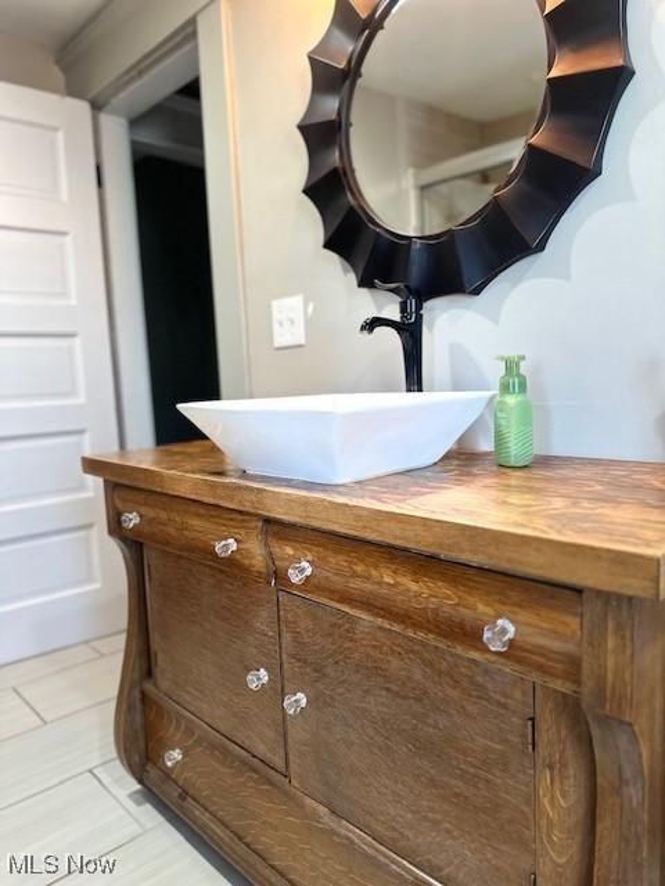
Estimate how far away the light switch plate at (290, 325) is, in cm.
163.0
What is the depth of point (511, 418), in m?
1.021
